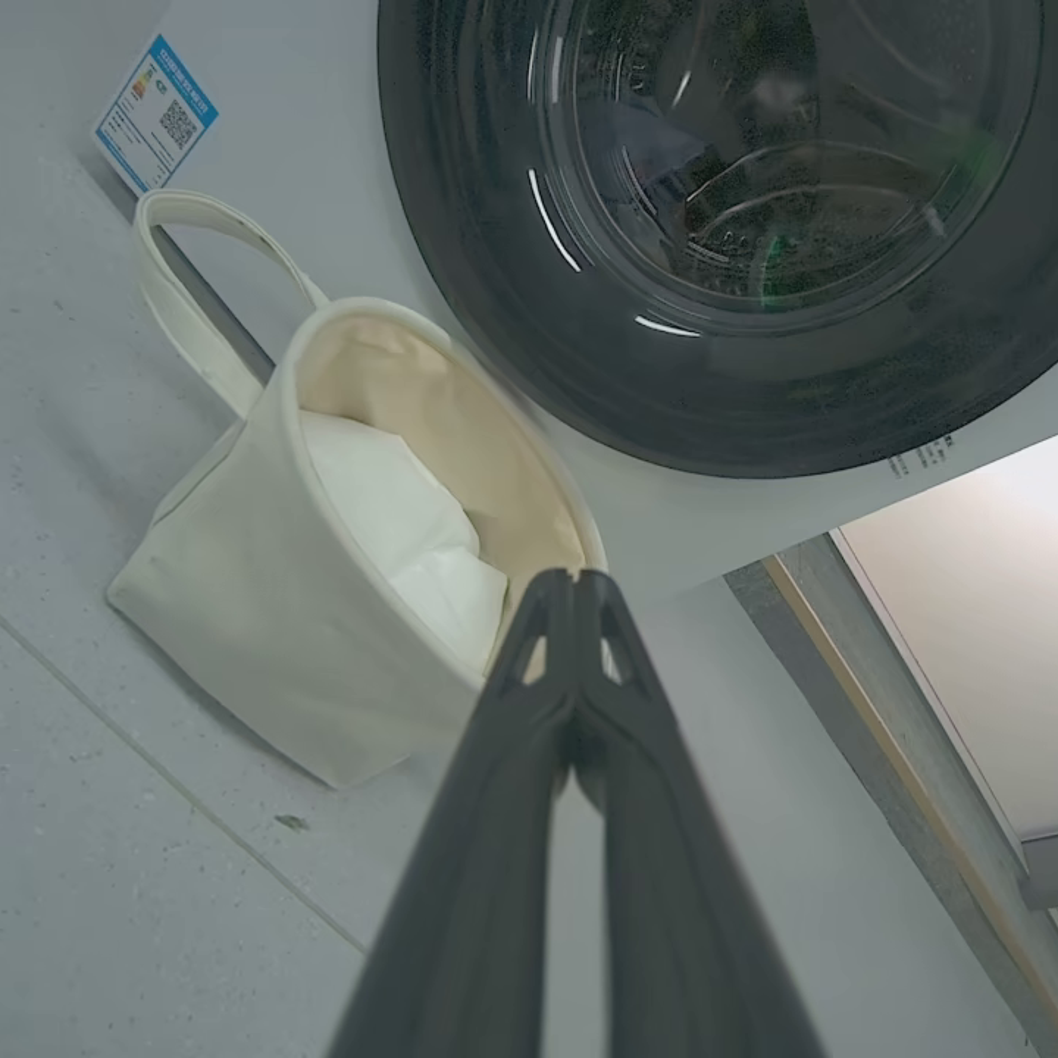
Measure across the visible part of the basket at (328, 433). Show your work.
Actual span ≈ 29.7 cm
Edge pixels: (153, 638), (427, 319)
Span in the image = √((427 - 153)² + (638 - 319)²) = 421 px
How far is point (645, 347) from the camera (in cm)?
53.9
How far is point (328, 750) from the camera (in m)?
0.524
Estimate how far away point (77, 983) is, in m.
0.399
